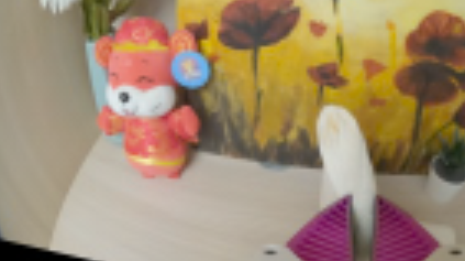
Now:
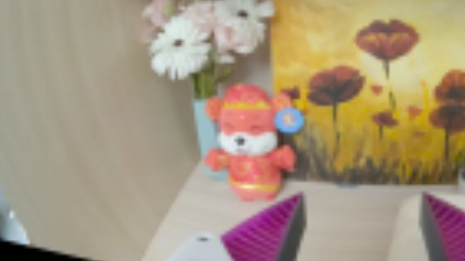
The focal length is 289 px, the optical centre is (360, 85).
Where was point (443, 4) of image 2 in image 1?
out of view
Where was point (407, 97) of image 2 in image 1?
[363, 45]
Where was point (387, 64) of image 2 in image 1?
out of view
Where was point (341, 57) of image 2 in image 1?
out of view
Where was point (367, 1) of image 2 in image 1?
out of view
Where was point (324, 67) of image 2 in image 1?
out of view
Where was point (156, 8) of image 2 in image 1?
out of view
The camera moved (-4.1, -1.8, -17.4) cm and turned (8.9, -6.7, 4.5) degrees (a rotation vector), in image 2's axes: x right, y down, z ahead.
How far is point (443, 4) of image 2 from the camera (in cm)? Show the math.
Same point in image 1: out of view, so can't triangulate
Estimated depth ~ 45.9 cm
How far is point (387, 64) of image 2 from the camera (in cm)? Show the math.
Same point in image 1: out of view, so can't triangulate
Estimated depth ~ 49.2 cm
